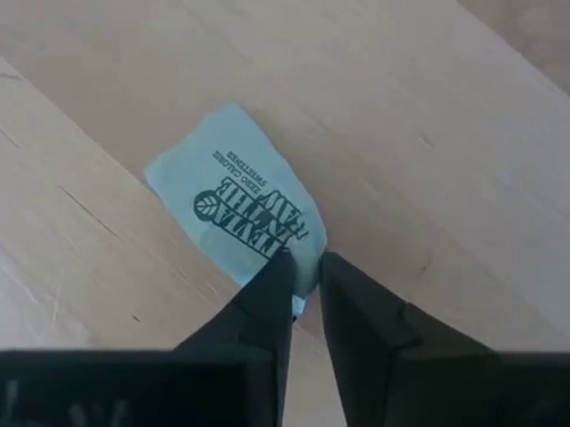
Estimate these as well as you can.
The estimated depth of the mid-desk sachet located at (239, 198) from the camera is 10.7 centimetres.
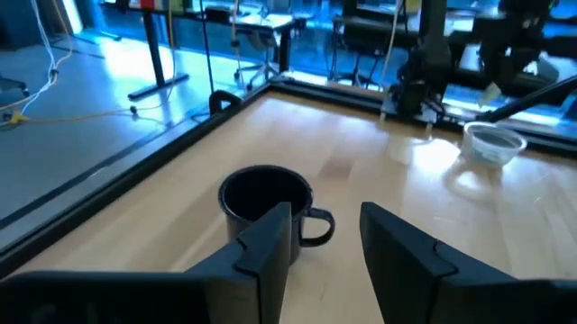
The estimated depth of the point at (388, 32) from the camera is 93.7 centimetres.
